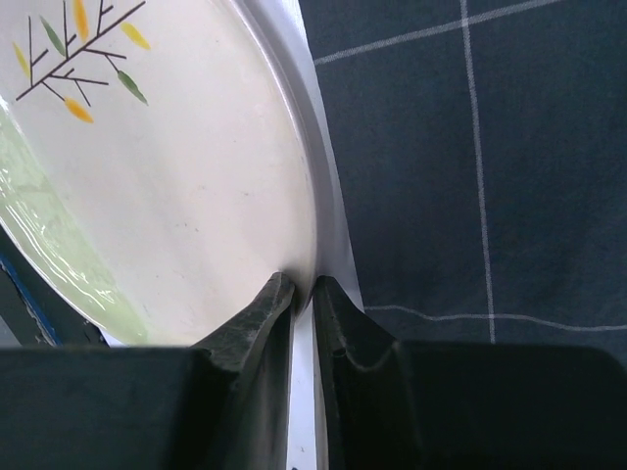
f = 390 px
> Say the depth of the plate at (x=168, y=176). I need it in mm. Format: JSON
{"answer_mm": 154}
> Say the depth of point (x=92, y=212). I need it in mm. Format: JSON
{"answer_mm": 191}
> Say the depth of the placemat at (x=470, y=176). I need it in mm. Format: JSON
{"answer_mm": 106}
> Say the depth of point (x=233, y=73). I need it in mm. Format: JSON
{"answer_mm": 119}
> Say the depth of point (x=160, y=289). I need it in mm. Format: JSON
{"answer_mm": 196}
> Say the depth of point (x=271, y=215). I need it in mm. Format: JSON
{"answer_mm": 140}
